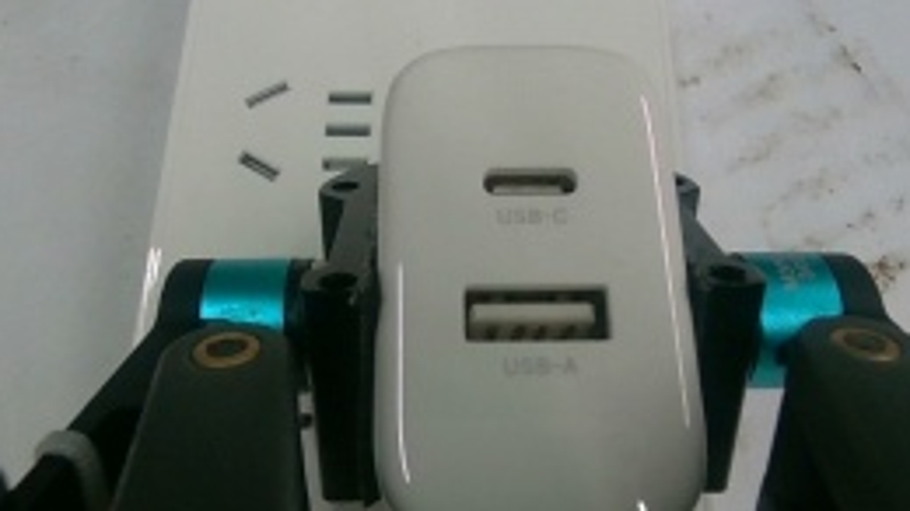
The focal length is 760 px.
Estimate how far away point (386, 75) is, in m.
0.132
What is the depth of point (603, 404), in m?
0.072
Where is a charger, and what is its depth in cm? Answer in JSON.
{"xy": [537, 383], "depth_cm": 7.3}
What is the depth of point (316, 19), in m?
0.136
